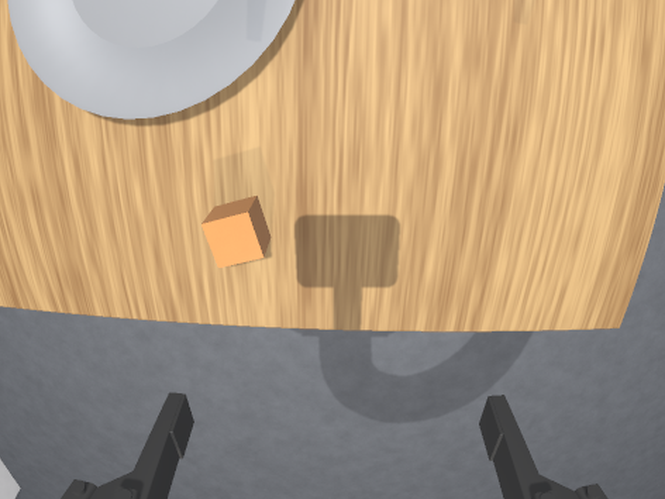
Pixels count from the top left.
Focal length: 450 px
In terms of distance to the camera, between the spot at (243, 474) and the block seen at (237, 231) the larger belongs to the spot at (243, 474).
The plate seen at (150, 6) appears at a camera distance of 18.7 centimeters.
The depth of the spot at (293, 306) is 26.5 centimeters.
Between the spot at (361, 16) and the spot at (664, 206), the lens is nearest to the spot at (361, 16).
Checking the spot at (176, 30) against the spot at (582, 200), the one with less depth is the spot at (176, 30).
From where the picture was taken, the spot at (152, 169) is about 22.9 centimeters away.
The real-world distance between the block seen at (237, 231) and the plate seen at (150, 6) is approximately 12.5 centimeters.
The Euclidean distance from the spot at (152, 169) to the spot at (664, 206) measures 126.5 centimeters.
